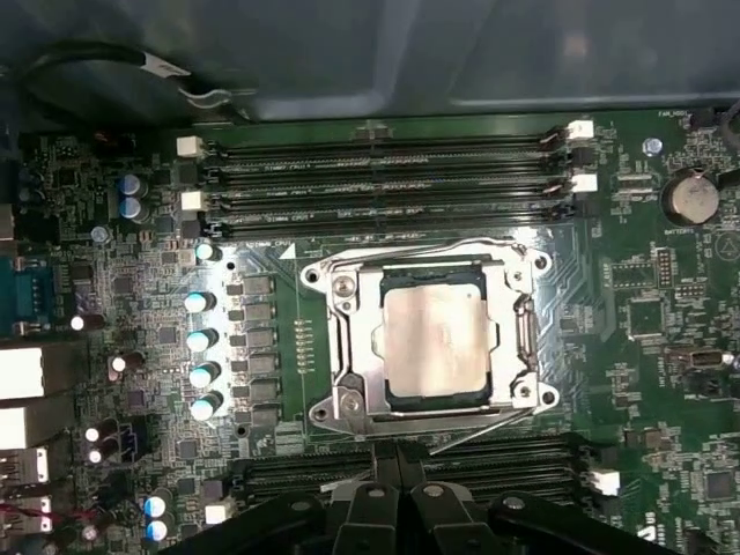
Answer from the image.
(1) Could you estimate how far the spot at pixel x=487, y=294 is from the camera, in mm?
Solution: 182 millimeters
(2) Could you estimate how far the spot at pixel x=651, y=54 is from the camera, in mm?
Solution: 150 millimeters
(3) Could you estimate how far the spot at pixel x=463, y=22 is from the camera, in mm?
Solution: 125 millimeters
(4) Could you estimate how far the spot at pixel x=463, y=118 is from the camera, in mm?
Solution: 187 millimeters
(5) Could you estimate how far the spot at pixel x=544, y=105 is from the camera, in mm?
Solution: 186 millimeters
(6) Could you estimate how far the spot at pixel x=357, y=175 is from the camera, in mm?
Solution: 184 millimeters
